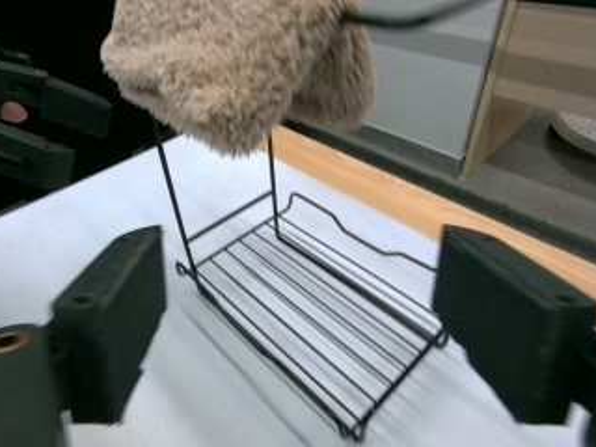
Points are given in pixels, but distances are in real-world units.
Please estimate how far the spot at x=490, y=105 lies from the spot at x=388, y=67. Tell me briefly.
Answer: roughly 0.38 m
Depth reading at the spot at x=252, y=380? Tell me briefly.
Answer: Approximately 0.32 m.
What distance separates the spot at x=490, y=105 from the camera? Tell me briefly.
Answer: Roughly 1.38 m from the viewpoint.
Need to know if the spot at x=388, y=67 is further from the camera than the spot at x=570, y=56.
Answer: yes
